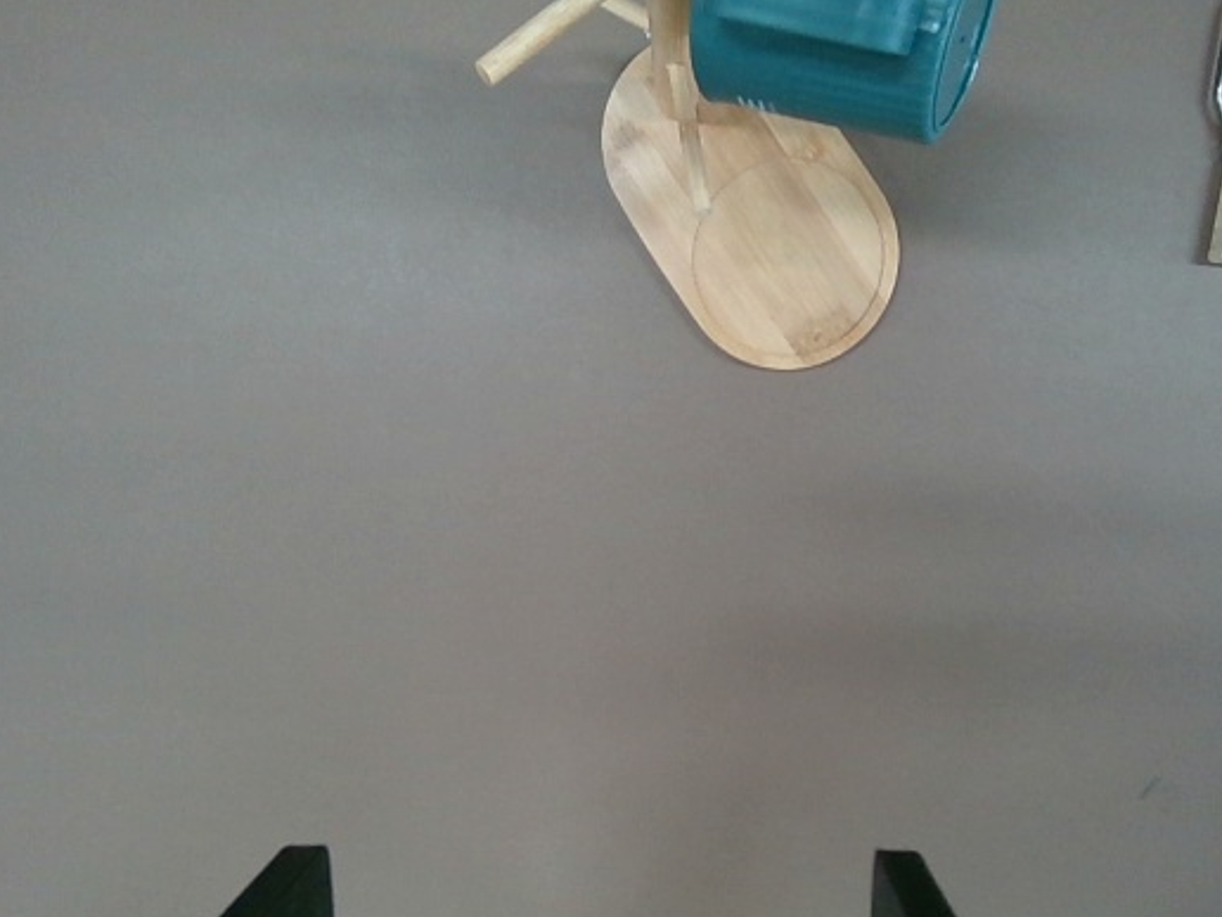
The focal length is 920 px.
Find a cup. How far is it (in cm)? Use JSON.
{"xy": [841, 50], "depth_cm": 33.2}
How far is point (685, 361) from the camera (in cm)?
59.9
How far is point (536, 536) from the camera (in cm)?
62.5
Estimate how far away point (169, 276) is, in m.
0.594
